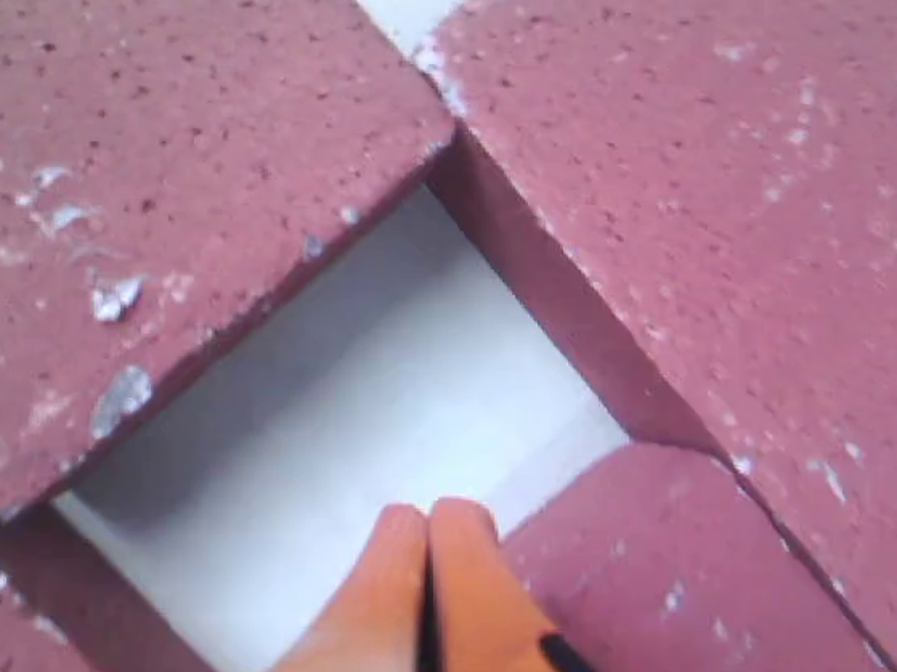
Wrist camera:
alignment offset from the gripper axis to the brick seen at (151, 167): left: 5.3 cm, up: 5.2 cm
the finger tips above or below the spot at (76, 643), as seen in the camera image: above
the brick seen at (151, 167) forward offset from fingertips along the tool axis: 5.4 cm
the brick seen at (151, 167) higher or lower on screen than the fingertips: higher
